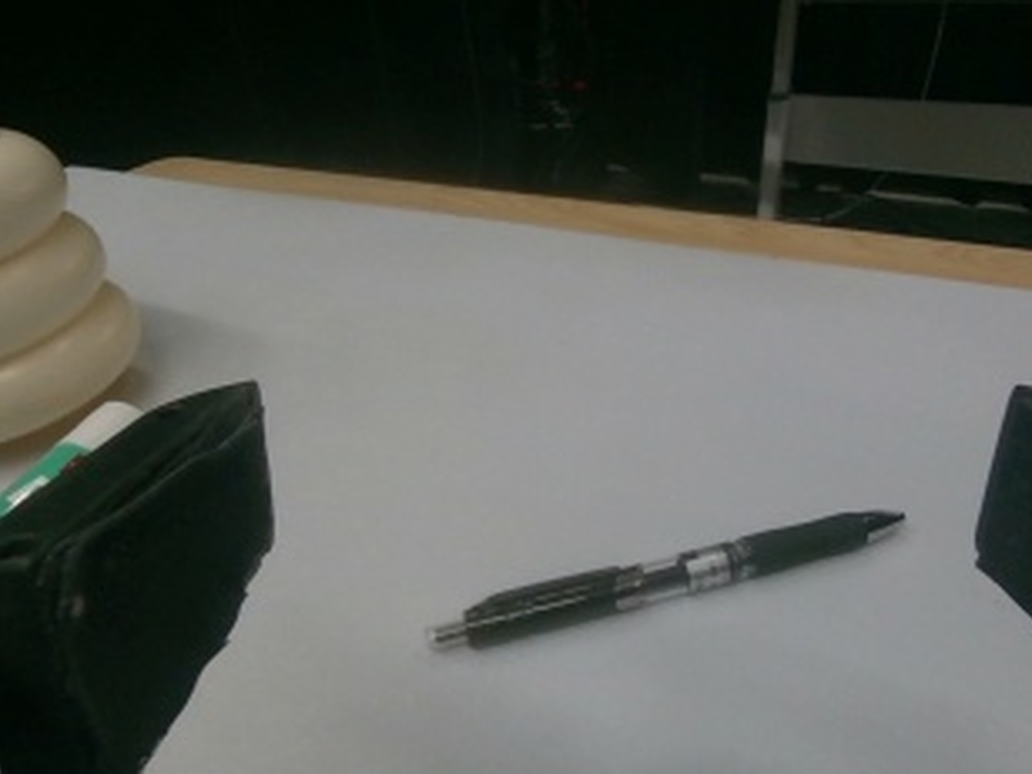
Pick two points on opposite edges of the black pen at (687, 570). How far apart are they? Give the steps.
True size ~ 14.7 cm
Edges: (429, 636), (899, 516)
Size in pixels = sqrt((899 - 429)**2 + (636 - 516)**2) = 485 px
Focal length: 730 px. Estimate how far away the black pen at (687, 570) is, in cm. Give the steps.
Distance = focal length * true size / size in pixels = 730 * 14.7 / 485 = 22.1 cm
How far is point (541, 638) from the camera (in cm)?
20.6
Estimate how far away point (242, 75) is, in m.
1.503
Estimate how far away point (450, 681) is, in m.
0.197
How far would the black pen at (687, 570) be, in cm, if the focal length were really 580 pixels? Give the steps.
Distance = focal length * true size / size in pixels = 580 * 14.7 / 485 = 17.6 cm
